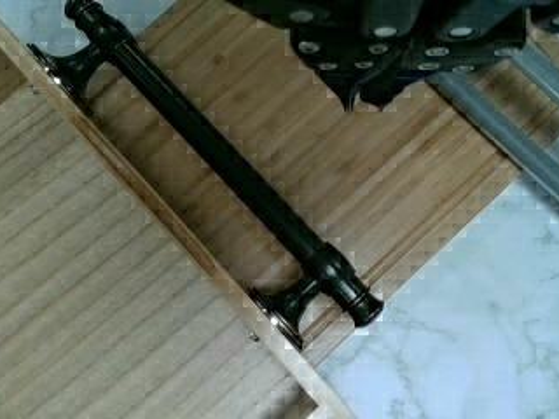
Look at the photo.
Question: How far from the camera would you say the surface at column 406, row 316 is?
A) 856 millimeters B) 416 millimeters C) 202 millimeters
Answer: B

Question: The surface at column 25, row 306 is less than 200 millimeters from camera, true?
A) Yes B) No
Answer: B

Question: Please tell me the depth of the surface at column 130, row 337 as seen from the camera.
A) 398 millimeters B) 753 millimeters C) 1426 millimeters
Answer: A

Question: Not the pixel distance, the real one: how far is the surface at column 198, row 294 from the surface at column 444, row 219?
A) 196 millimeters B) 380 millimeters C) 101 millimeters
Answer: A

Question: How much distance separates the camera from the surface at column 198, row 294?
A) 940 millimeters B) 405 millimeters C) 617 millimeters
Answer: B

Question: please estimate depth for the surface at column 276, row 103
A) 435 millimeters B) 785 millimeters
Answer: A

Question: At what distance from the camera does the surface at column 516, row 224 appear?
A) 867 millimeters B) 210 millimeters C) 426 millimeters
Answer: C

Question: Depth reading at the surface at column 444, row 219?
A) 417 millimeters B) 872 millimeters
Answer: A

